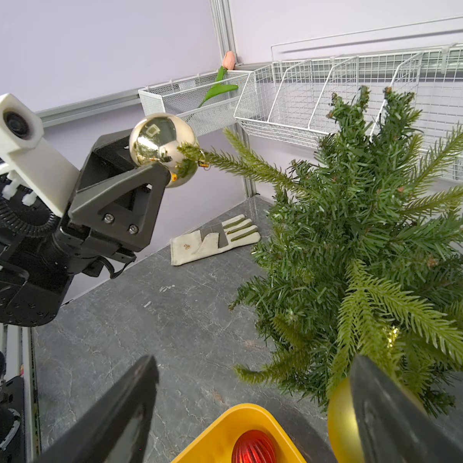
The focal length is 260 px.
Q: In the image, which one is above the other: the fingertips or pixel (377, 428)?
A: The fingertips
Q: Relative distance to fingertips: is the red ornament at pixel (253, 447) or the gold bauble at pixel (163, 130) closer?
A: The gold bauble
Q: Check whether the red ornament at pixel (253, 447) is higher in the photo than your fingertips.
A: No
